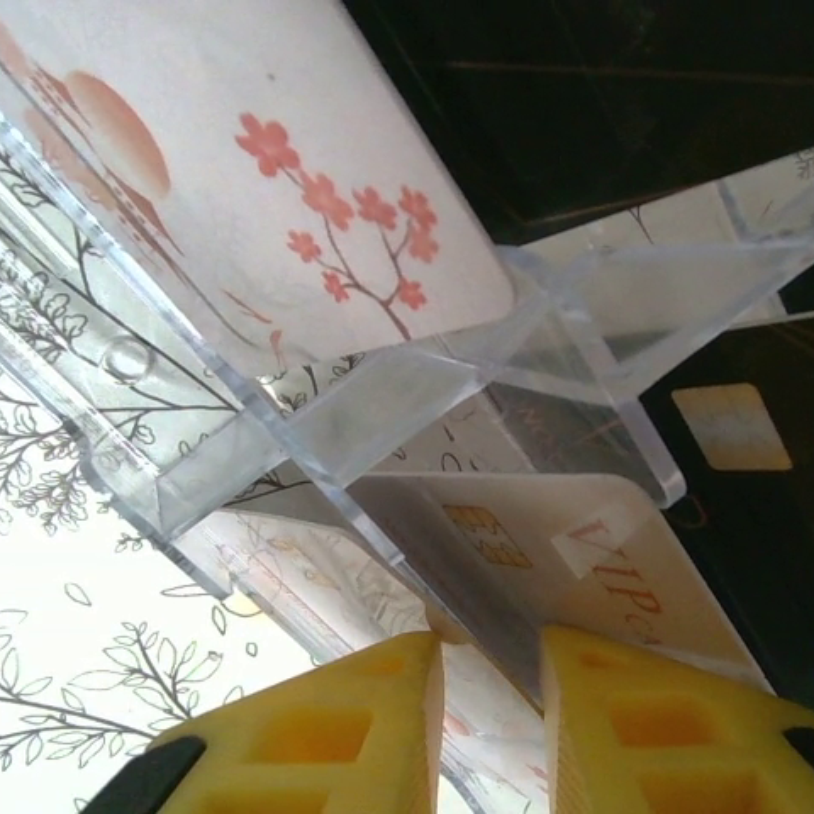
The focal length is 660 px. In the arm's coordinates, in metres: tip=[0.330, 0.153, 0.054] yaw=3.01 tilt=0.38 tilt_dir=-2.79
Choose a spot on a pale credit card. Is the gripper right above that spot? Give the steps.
Pale credit card: pixel (613, 543)
Going straight down, the gripper lands at: (489, 658)
Gap right in the image: about 0.004 m
Gap up in the image: about 0.029 m
Image right, in the arm's axes = (cos(yaw), sin(yaw)) = (cos(3.01), sin(3.01)) = (-0.991, 0.131)
Image up, in the arm's axes = (-sin(yaw), cos(yaw)) = (-0.131, -0.991)
Move = gap right * image right + gap up * image up = 0.004 * (-0.991, 0.131) + 0.029 * (-0.131, -0.991) = (-0.008, -0.028) m
Target = tip + move = (0.330, 0.153) + (-0.008, -0.028) = (0.322, 0.125) m
Length of the move = sqrt((-0.008)^2 + (-0.028)^2) = 0.029 m
Lined up (within 0.02 m)? 0.029 >= 0.02, so no
